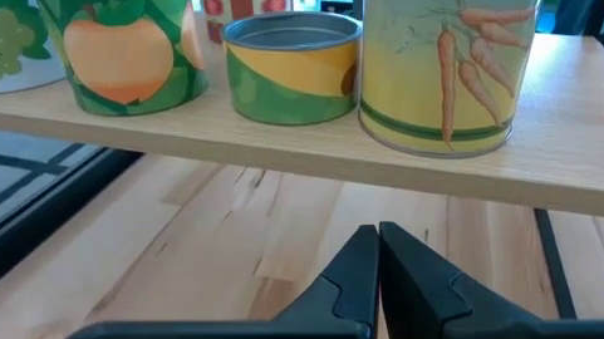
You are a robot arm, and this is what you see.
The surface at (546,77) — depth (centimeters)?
approx. 20.8 cm
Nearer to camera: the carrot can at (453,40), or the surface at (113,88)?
the carrot can at (453,40)
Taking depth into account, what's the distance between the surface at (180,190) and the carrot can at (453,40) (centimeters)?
approx. 30.4 cm
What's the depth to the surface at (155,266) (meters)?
approx. 0.303 m
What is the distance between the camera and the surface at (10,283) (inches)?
approx. 11.8 in
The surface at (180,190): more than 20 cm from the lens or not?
yes
